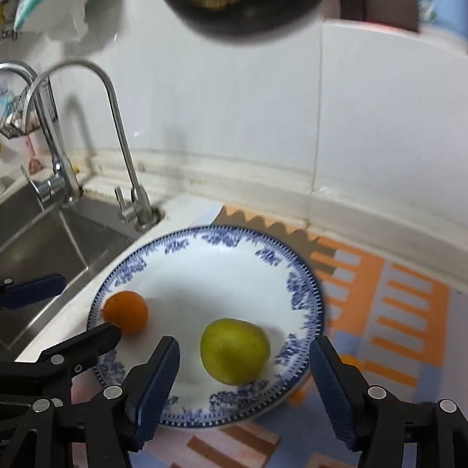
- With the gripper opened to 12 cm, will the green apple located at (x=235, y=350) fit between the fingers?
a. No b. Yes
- b
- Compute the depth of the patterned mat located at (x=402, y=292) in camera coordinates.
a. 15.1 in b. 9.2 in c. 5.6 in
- b
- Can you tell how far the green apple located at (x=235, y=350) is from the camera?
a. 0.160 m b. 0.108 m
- a
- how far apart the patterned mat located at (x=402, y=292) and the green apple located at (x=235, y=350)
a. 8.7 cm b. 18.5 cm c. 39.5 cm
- b
